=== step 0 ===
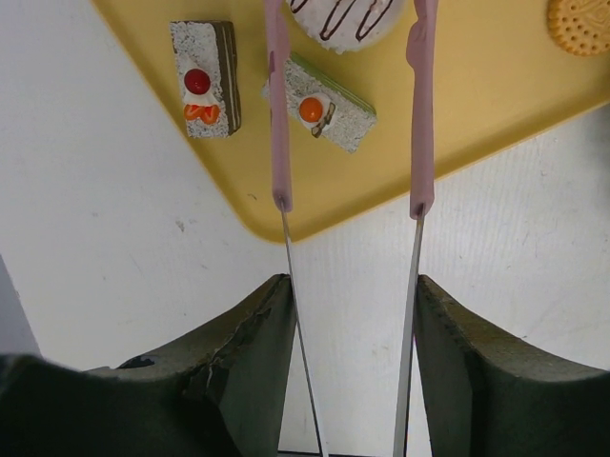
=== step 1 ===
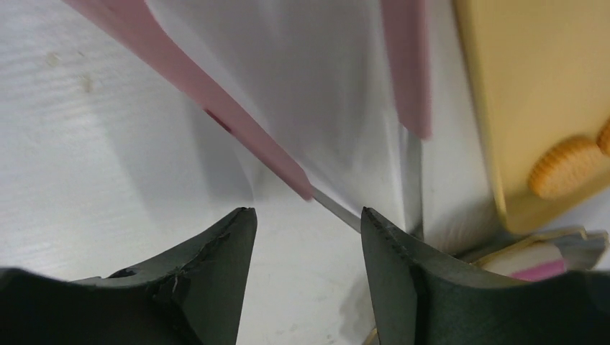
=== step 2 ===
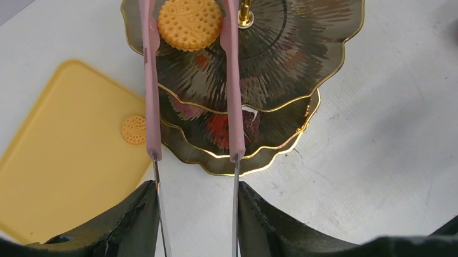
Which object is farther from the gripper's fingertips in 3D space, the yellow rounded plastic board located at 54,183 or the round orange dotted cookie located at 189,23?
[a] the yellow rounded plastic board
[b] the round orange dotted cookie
a
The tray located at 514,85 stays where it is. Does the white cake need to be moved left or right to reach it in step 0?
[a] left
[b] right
b
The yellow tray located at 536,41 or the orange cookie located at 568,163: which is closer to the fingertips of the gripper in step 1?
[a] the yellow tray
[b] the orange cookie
a
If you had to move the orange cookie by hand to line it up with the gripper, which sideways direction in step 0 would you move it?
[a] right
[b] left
b
